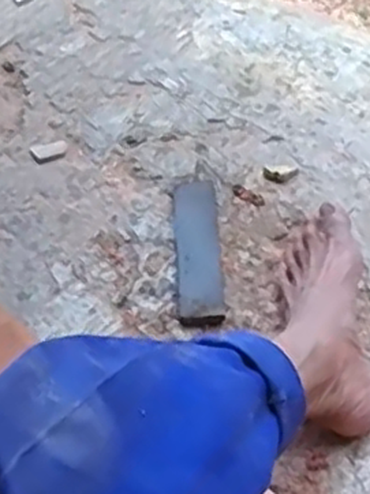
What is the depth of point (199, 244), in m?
0.916
